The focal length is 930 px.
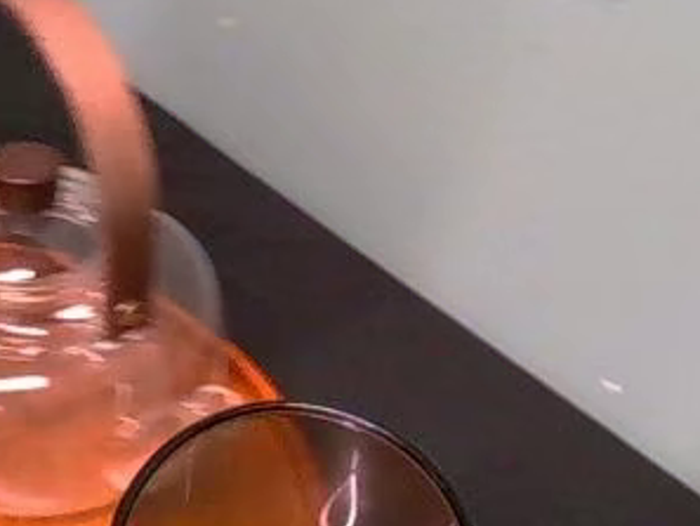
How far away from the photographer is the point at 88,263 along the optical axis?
12.53 inches

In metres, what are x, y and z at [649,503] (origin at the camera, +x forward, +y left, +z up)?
(0.404, -0.126, -0.103)

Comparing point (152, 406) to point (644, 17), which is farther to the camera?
point (644, 17)

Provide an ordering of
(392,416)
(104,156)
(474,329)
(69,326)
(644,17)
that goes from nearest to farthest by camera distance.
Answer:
(104,156)
(69,326)
(644,17)
(392,416)
(474,329)

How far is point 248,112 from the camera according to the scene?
0.57m

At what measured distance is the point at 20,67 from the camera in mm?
643

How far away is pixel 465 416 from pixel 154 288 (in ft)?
0.61

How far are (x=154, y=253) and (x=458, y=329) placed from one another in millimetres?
228

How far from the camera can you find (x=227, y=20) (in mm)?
554

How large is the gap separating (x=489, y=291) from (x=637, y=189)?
102 mm

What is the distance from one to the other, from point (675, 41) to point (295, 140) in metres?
0.24

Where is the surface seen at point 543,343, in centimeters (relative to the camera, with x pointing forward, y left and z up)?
(46.0, -9.3, -3.9)

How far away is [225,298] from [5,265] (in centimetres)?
16.7

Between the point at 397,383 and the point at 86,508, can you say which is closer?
the point at 86,508

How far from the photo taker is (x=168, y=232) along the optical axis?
0.37 meters

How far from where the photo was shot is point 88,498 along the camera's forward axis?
331 millimetres

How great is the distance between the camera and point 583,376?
45.0 cm

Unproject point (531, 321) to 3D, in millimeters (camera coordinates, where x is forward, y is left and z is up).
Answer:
(462, -87, -29)

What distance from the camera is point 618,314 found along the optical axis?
0.42m

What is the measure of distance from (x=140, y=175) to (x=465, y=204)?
0.23 m

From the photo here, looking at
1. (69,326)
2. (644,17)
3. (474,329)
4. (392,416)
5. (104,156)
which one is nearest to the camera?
(104,156)

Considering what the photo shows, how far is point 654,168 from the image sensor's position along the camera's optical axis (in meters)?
0.39

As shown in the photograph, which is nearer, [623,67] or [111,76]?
[111,76]
